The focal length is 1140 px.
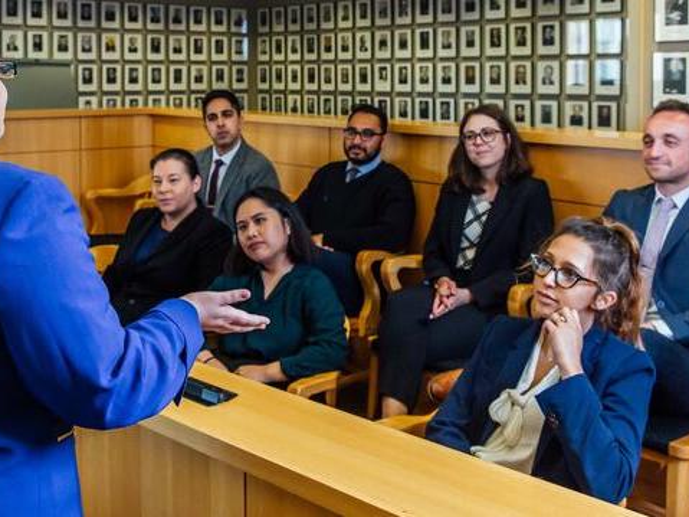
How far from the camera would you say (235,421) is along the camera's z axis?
8.02 feet

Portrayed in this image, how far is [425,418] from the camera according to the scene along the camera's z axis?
10.6 feet

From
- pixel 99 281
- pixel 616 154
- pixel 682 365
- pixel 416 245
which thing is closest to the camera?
pixel 99 281

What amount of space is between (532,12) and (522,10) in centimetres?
10

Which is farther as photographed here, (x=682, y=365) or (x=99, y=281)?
(x=682, y=365)

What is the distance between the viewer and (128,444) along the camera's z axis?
262cm

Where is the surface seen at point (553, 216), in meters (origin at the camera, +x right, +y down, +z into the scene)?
(0.87, -0.17, 4.74)

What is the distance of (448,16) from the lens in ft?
31.1

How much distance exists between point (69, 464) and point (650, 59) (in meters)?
5.97

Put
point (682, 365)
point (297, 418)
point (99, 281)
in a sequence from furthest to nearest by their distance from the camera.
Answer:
point (682, 365), point (297, 418), point (99, 281)

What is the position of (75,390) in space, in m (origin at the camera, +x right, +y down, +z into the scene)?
(-0.35, 0.17, 1.47)

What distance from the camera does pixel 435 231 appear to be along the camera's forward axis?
5.02m

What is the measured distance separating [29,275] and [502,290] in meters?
3.34

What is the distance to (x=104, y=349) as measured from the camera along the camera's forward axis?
1.47 m

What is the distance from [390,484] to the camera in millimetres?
2073

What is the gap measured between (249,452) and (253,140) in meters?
4.81

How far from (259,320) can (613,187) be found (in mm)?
3143

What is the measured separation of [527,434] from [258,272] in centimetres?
181

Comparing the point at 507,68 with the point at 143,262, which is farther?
the point at 507,68

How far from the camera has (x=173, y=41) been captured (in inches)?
444

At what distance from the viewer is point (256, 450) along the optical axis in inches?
87.8

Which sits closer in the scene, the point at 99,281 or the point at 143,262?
the point at 99,281

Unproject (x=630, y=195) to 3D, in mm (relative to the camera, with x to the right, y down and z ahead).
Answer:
(1068, -236, 4251)
